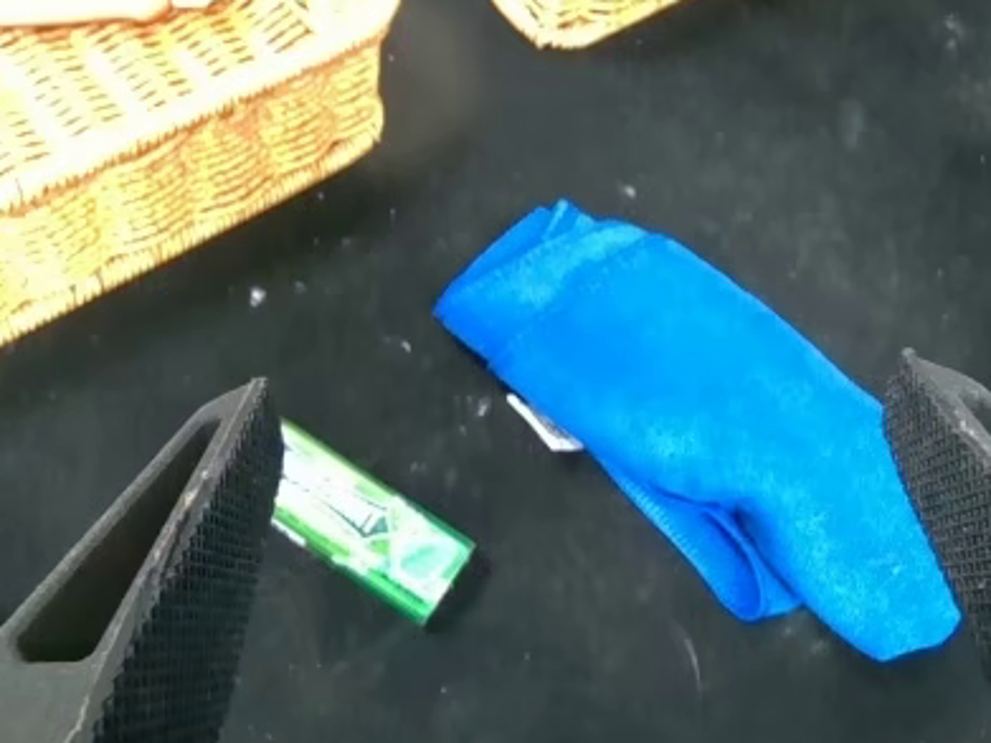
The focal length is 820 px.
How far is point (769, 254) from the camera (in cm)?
35.1
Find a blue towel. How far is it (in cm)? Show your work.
Position in the image: (716, 412)
Edges: (519, 224), (939, 640)
Size in the image = √((939 - 519)² + (640 - 224)²) = 591 px
Physical size ≈ 19.8 cm
Depth = focal length × physical size / size in the image = 820 × 19.8 / 591 = 27.5 cm
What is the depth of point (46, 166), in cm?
22.9
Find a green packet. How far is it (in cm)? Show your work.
Position in the image: (343, 516)
Edges: (329, 562), (379, 486)
Size in the image = √((379 - 329)² + (562 - 486)²) = 91 px
Physical size ≈ 2.8 cm
Depth = focal length × physical size / size in the image = 820 × 2.8 / 91 = 25.2 cm
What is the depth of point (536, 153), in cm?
34.6
